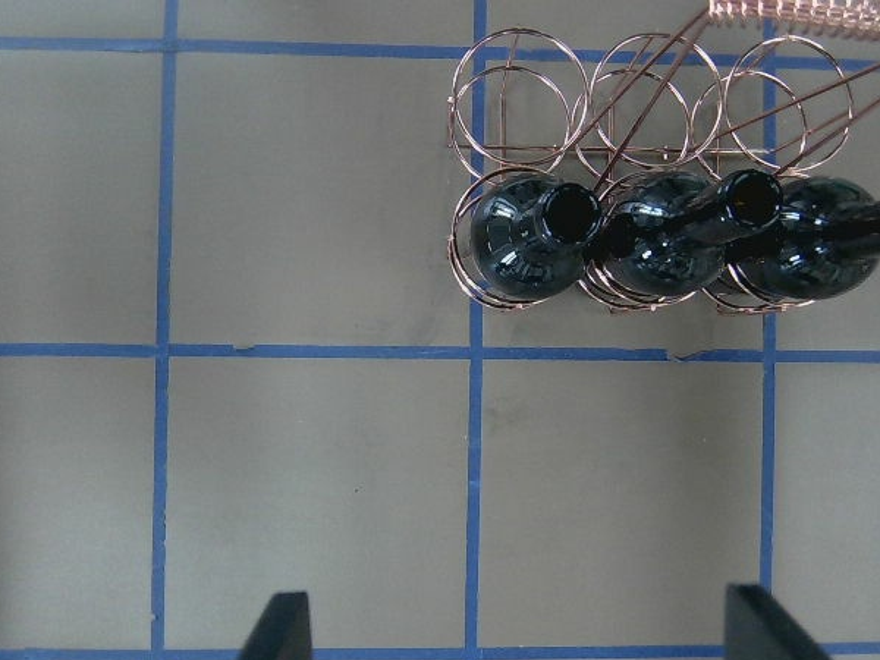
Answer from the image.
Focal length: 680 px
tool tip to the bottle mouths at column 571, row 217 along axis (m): 0.139
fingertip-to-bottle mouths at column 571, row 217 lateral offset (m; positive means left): -0.034
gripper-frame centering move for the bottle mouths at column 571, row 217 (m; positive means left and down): -0.034, -0.100
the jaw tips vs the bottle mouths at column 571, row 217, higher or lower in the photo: lower
